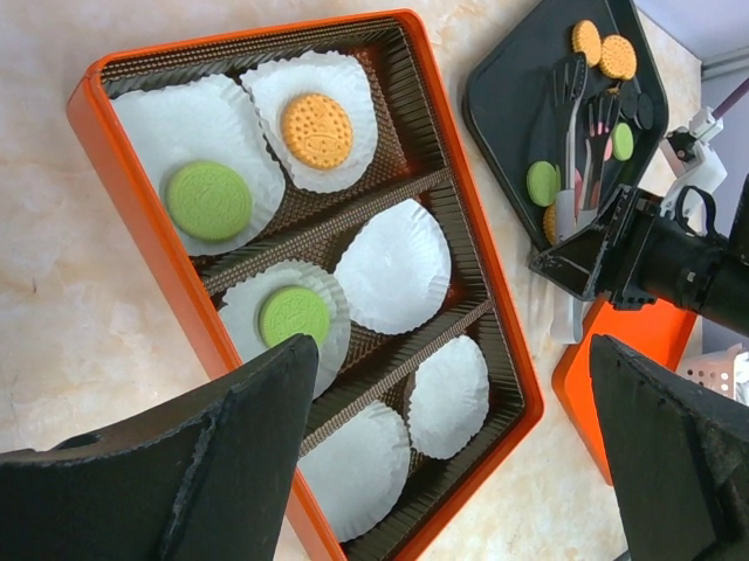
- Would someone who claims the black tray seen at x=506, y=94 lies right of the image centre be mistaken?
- No
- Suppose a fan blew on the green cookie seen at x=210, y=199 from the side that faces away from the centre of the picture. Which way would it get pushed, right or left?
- Right
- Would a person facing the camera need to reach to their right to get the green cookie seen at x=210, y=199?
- Yes
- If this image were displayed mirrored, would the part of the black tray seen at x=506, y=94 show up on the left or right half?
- Left
